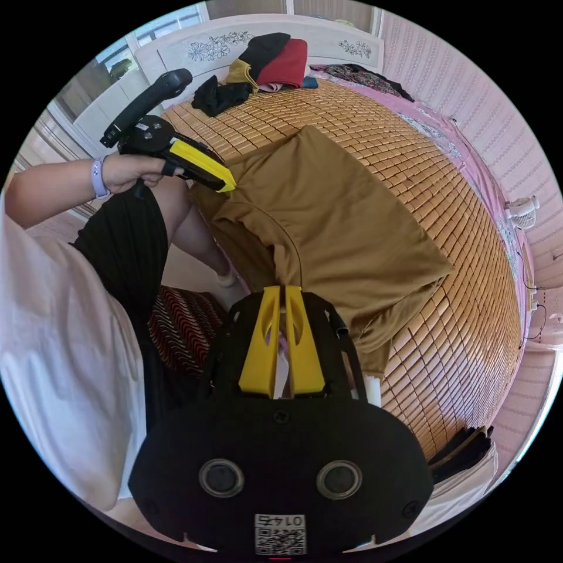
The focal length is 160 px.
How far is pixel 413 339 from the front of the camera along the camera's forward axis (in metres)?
0.209

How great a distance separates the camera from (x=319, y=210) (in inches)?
9.40

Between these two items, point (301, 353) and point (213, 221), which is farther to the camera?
point (213, 221)

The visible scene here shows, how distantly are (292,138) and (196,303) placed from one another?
1.722 ft

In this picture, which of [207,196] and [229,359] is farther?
[207,196]

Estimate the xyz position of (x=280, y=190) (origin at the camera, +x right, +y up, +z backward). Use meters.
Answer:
(-0.005, 0.158, -0.244)

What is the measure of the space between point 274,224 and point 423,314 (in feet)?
0.934

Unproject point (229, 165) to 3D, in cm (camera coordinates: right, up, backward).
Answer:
(-10.3, 23.0, -25.2)

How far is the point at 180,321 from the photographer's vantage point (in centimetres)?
35.5

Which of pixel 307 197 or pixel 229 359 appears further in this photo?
pixel 307 197

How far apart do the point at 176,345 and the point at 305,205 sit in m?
0.371

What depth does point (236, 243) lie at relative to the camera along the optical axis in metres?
0.247

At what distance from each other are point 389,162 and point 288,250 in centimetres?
33.0

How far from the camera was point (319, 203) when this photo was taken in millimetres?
241

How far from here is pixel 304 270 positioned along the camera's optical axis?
23.0cm

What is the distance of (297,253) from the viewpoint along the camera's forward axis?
0.231 m

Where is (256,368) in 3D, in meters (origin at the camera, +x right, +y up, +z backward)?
(-0.011, -0.034, -0.064)

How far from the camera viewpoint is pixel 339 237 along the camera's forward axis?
23.3 centimetres

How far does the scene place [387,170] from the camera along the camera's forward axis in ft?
0.850

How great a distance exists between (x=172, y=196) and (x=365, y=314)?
0.411 m

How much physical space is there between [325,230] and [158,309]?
0.382m
